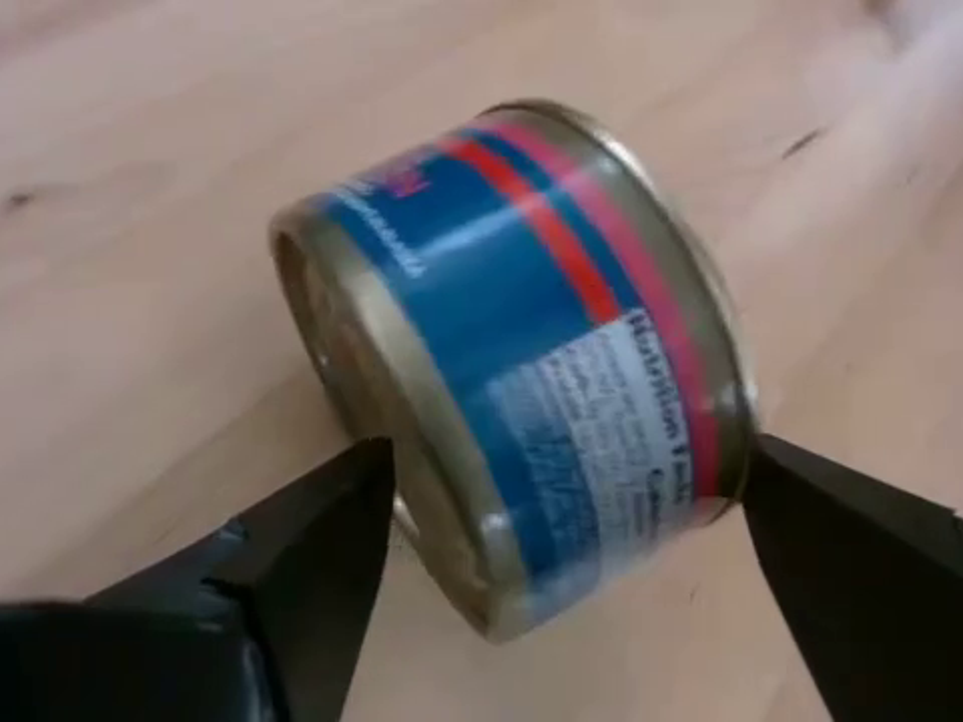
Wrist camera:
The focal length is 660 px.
Compute the depth of the tin at (504, 289) in camera coordinates. A rough figure will do.
3 inches

From this vantage point, how far off is the red-and-blue label at (494, 237)? A rough figure will do.
3 inches

